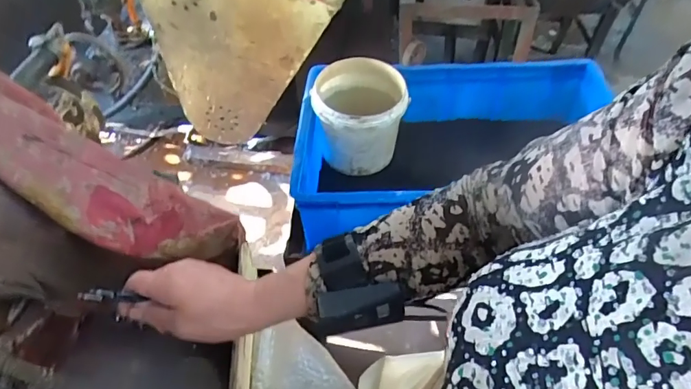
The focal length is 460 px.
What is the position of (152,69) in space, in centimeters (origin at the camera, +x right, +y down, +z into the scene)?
(-75.5, -49.0, 181.1)

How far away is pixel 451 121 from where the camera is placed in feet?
3.133

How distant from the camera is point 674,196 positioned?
206 millimetres

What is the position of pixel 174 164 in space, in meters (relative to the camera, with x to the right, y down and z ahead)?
(-0.684, -0.119, 1.851)

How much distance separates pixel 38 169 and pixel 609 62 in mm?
2498

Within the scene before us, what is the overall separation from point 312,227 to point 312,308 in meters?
0.325

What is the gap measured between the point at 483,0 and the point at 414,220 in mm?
1985

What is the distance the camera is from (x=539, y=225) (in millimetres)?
319

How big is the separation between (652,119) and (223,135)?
154.0 cm

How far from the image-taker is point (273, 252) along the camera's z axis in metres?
1.592

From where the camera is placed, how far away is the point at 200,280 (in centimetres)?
40.2

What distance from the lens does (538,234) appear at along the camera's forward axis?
0.326 m

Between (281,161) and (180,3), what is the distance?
696 mm

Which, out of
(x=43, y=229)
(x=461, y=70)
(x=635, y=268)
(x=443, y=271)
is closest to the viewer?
(x=635, y=268)

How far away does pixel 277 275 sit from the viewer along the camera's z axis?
41.1 centimetres

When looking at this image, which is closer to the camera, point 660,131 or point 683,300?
point 683,300

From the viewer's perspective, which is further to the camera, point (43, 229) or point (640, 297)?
point (43, 229)

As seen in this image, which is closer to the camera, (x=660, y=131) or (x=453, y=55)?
(x=660, y=131)

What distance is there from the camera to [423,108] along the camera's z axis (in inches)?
36.56

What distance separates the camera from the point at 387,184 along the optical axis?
3.506ft

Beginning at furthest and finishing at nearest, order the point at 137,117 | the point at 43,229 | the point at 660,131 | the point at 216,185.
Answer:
the point at 137,117 > the point at 216,185 > the point at 43,229 > the point at 660,131

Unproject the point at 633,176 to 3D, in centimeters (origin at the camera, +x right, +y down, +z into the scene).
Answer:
(15.3, -1.0, 24.6)

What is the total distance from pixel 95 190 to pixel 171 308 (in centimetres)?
18.7
